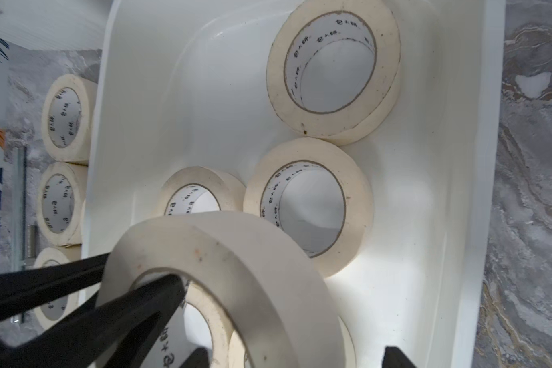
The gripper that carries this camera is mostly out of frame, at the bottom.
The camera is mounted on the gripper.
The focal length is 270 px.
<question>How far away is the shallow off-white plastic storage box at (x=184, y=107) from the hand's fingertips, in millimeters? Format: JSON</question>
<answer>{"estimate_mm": 325}</answer>
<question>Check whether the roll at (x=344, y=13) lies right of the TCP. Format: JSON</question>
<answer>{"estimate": true}</answer>
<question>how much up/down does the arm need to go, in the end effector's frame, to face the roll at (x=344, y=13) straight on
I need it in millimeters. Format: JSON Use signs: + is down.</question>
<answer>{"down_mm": -126}</answer>
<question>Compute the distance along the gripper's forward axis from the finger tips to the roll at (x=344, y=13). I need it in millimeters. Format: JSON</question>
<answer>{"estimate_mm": 209}</answer>
